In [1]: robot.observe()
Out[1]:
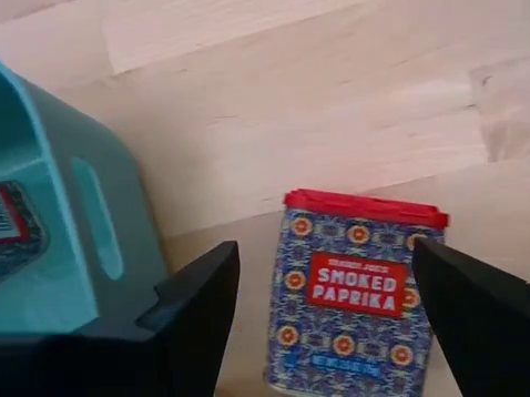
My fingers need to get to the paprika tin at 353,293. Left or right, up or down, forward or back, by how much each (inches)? right by 0.6; down by 1.2; forward by 1.0
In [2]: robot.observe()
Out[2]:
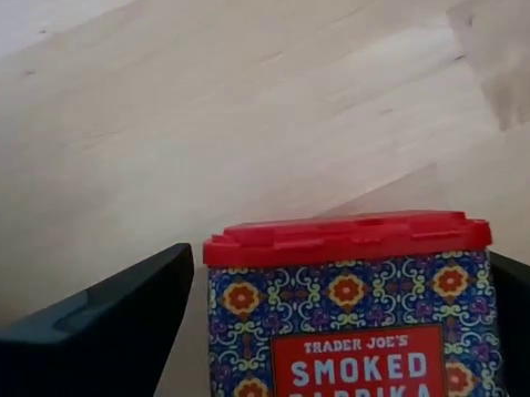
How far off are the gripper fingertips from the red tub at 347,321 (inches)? 1.2
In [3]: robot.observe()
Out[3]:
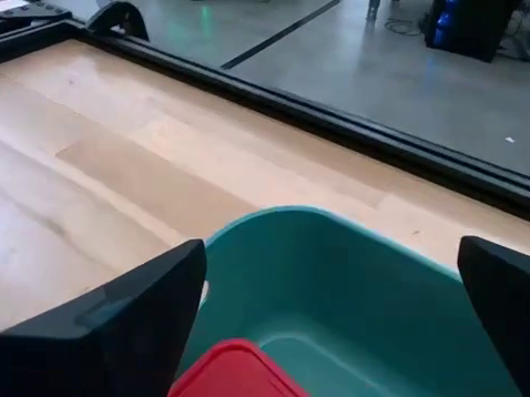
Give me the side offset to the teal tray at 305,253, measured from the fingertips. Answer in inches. left by 0.2
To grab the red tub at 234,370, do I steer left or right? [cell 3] left
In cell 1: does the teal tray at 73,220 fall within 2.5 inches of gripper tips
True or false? False
